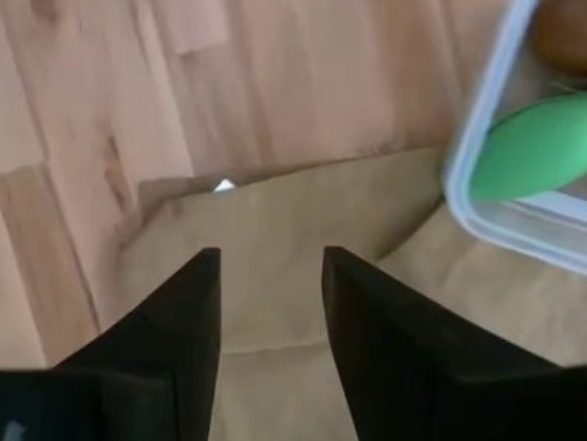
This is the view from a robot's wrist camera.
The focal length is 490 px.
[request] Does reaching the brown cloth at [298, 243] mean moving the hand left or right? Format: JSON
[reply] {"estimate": "right"}
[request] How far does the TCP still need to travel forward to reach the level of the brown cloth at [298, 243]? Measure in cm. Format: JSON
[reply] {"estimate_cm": 18.2}
